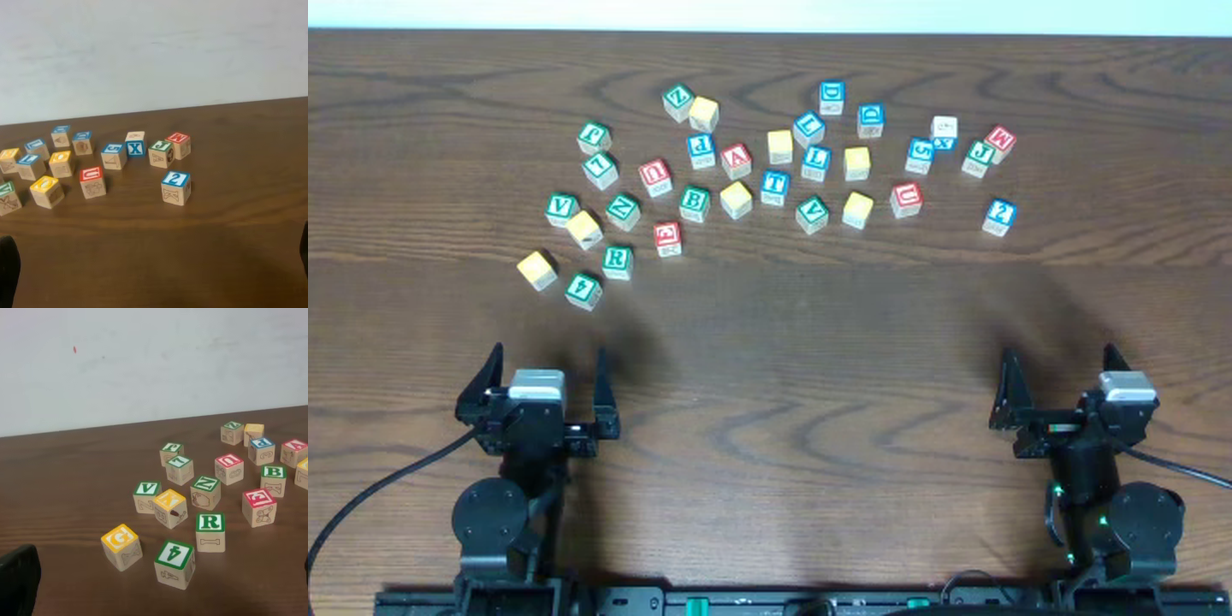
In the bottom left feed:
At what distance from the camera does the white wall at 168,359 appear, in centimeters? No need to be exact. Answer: 55 cm.
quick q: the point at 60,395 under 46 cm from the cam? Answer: No.
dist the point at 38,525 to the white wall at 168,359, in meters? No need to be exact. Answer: 0.38 m.
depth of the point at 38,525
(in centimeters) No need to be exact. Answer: 37 cm.
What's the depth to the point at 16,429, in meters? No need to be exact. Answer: 0.66 m.
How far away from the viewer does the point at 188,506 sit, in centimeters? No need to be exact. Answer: 36 cm.
